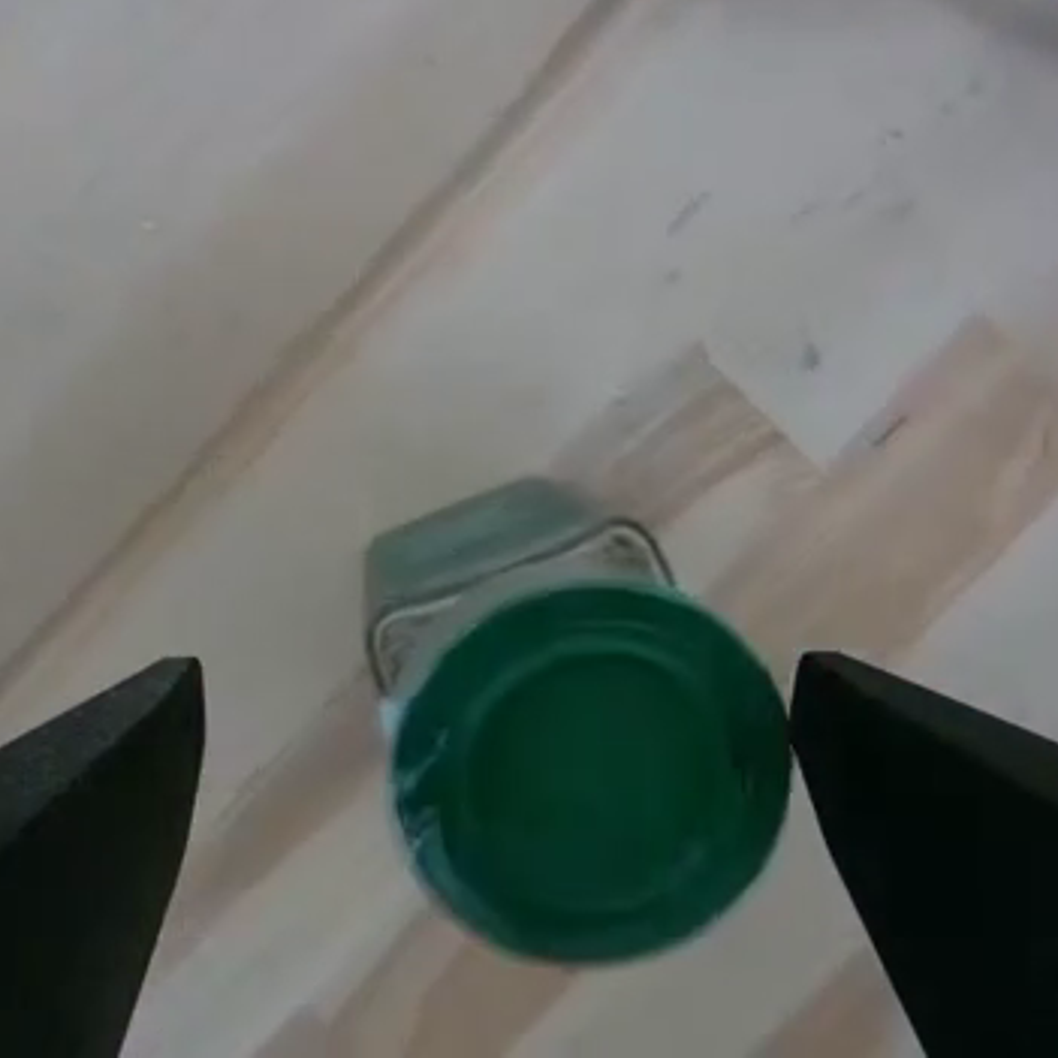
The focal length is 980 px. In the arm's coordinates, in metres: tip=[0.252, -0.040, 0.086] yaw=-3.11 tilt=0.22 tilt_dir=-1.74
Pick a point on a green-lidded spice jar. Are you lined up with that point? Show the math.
Green-lidded spice jar: at (580, 764)
Where the gripper would land: (502, 694)
Error right in the picture ≈ 0.007 m
Error up in the picture ≈ -0.006 m
Picture right, in the arm's axes = (cos(yaw), sin(yaw)) = (cos(-3.11), sin(-3.11)) = (-1.000, -0.032)
Picture up, in the arm's axes = (-sin(yaw), cos(yaw)) = (0.032, -1.000)
Move = error right * picture right + error up * picture up = 0.007 * (-1.000, -0.032) + (-0.006) * (0.032, -1.000) = (-0.007, 0.006) m
Goal = tip + move = (0.252, -0.040) + (-0.007, 0.006) = (0.245, -0.034) m
Length of the move = sqrt((-0.007)^2 + 0.006^2) = 0.009 m
Lined up (within 0.02 m)? 0.009 < 0.02, so yes
